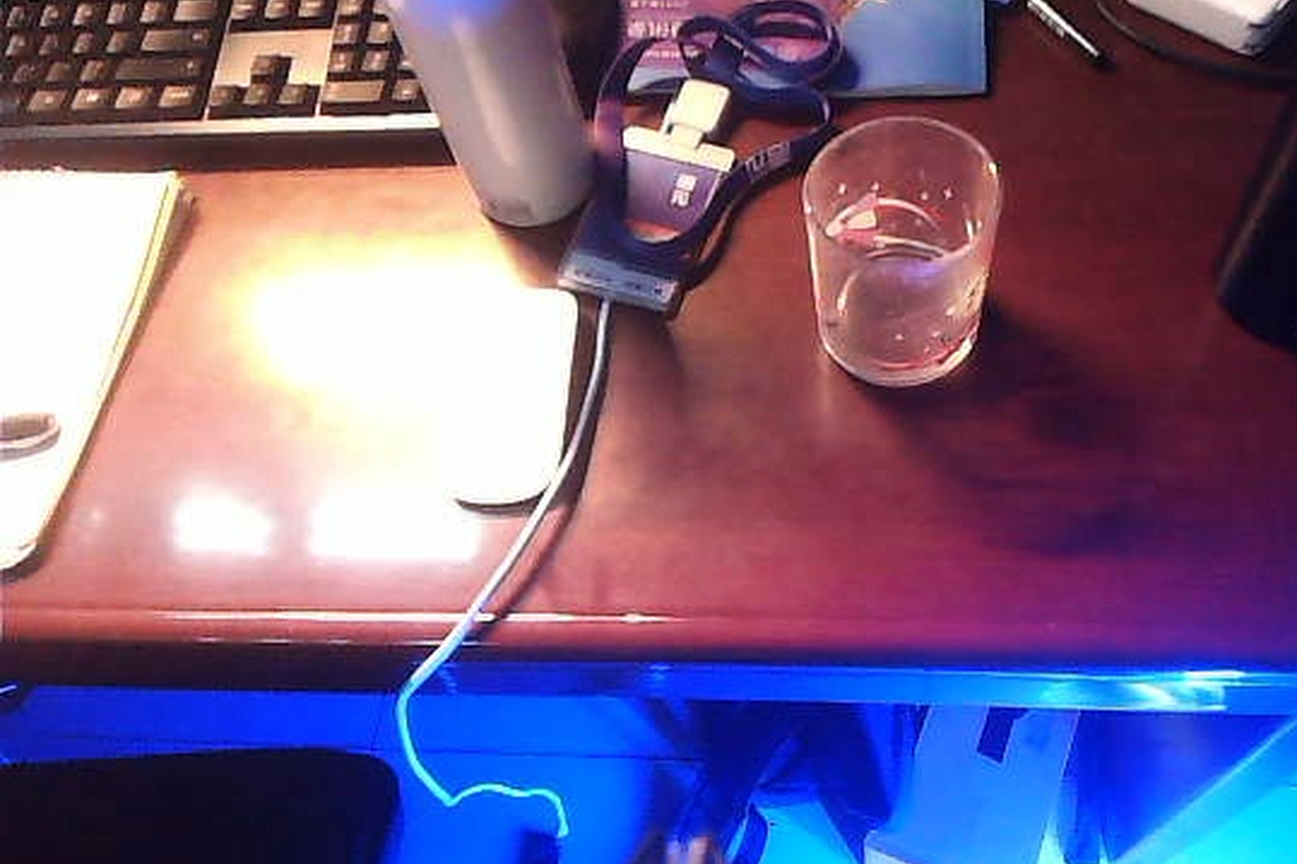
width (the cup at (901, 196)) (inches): 2.8
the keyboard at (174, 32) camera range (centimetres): 60.0
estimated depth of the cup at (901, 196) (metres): 0.472
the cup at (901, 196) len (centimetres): 11.6
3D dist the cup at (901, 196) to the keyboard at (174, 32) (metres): 0.421
